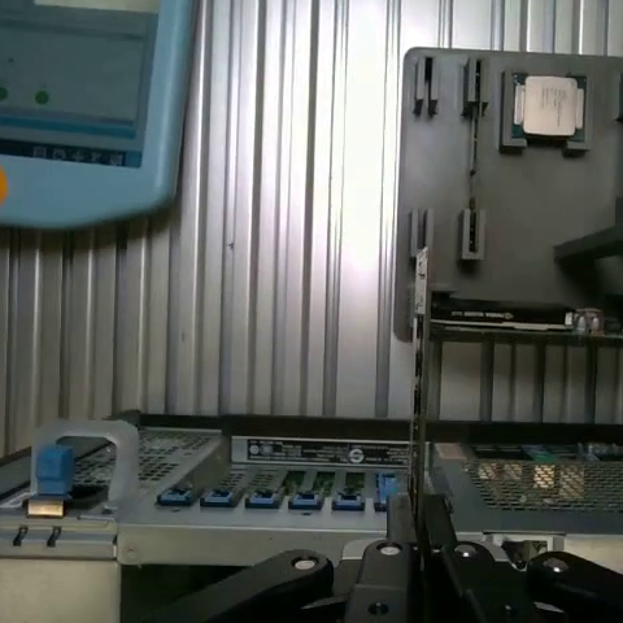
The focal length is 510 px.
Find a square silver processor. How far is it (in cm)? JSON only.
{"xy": [548, 100], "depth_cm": 36.4}
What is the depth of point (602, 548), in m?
0.217
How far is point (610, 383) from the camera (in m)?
0.390
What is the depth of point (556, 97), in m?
0.364
